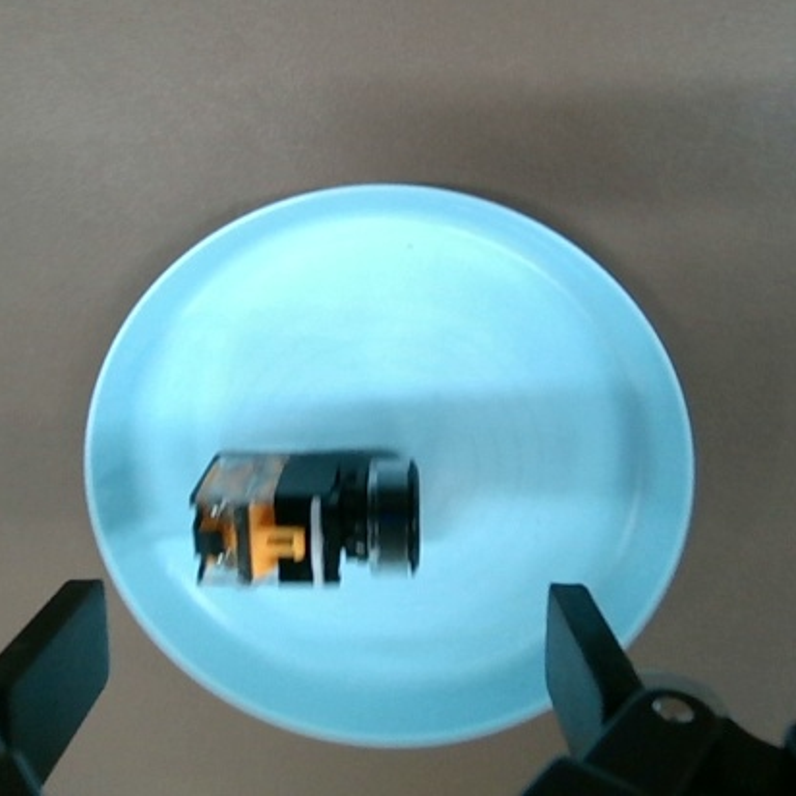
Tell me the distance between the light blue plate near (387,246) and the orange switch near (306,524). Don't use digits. Eight centimetres
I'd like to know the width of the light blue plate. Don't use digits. Eighteen centimetres
